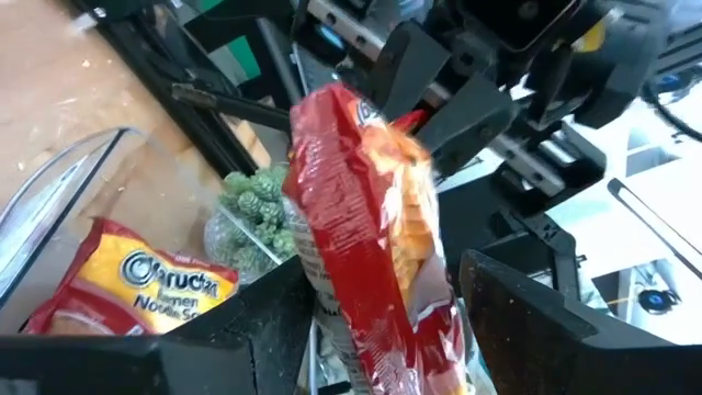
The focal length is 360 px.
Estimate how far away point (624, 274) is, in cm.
382.7
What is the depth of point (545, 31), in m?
0.166
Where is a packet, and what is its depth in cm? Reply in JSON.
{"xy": [362, 203], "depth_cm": 6.9}
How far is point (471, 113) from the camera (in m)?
0.165
